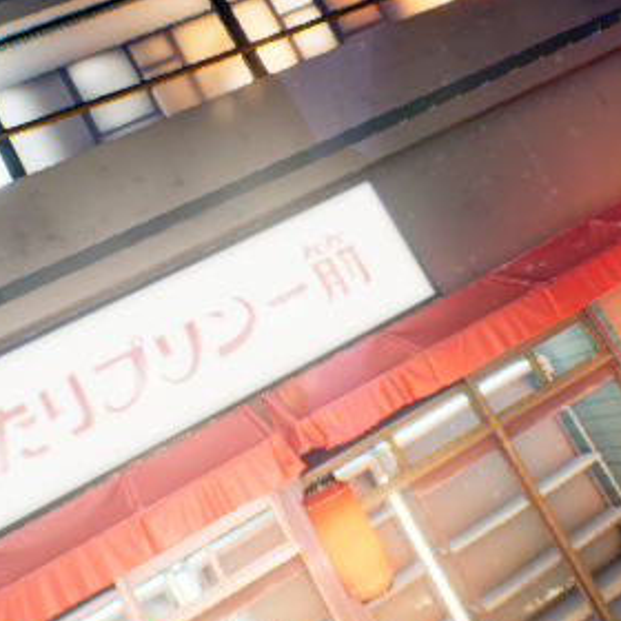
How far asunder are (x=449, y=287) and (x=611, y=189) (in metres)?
2.39

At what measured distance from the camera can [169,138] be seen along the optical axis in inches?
280

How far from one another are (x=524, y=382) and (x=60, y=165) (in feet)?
20.4

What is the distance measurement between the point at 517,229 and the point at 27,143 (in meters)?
5.64

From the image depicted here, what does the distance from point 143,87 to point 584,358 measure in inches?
264

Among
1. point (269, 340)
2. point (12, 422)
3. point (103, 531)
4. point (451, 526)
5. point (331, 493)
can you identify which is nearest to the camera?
point (103, 531)

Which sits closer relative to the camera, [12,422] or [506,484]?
[12,422]

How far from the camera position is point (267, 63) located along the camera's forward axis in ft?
28.4

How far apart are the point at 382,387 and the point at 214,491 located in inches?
63.3

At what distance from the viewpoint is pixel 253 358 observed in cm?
705

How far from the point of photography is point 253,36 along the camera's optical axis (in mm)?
8715

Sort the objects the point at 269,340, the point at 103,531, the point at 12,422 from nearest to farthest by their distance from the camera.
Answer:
the point at 103,531
the point at 12,422
the point at 269,340

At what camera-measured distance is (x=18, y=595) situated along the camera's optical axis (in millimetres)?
5141

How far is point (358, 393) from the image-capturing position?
5945 millimetres

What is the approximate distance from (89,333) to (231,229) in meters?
1.73

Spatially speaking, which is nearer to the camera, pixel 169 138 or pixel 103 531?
pixel 103 531

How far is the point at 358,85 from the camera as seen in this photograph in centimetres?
768

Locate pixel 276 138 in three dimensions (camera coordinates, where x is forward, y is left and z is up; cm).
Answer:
(735, 38, 183)

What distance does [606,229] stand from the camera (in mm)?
7231

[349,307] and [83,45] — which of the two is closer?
[349,307]

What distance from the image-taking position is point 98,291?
6.69m

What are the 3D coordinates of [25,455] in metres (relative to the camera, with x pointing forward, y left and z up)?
(6.45, 2.62, -1.30)

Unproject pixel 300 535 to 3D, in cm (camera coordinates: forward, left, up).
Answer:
(668, 11, -204)
